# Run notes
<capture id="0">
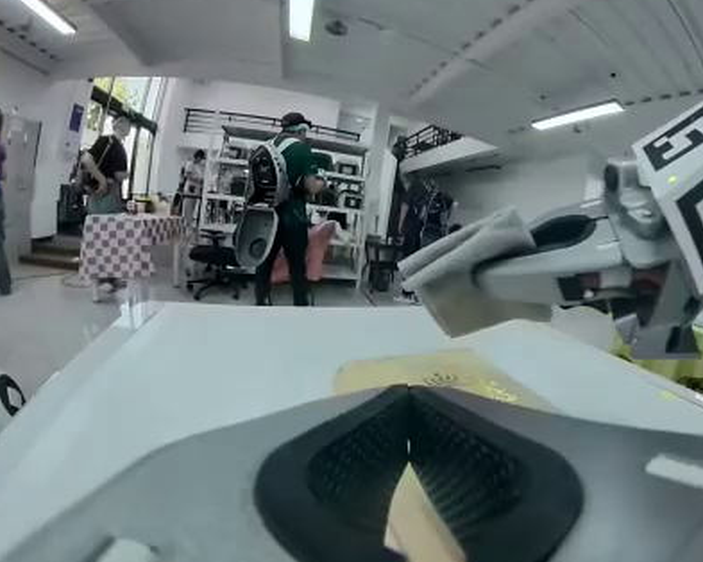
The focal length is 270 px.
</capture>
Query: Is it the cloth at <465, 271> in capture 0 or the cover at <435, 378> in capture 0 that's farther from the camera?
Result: The cover
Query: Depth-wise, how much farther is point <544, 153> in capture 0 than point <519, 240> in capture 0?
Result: 4.02 meters
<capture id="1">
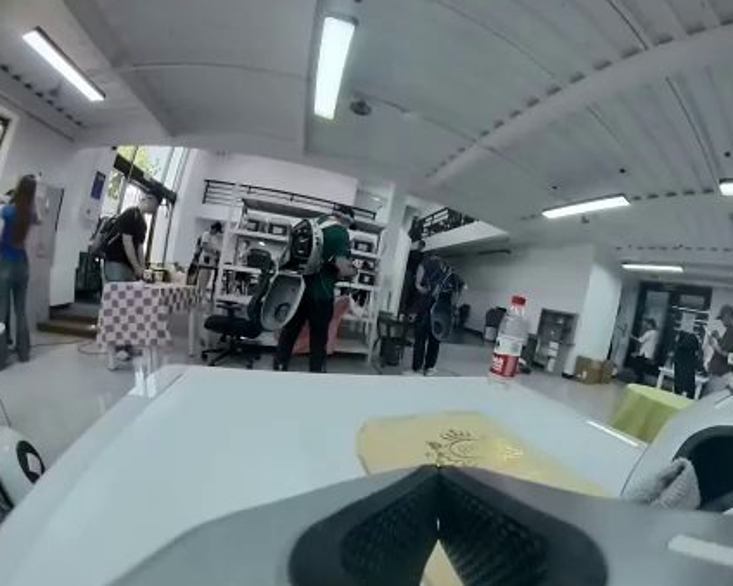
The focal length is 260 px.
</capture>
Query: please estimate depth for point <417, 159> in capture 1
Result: 3.69 meters
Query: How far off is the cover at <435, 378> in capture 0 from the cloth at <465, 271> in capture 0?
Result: 0.12 meters
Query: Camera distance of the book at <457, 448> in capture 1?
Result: 0.21 meters
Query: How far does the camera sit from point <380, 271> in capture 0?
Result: 3.83 meters
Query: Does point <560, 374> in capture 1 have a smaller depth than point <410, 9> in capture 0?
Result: No
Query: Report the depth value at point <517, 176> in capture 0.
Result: 4.80 meters
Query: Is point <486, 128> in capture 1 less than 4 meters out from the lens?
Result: Yes
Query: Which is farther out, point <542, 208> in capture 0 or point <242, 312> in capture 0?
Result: Point <542, 208> in capture 0
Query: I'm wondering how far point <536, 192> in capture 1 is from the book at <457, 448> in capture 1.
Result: 4.38 meters
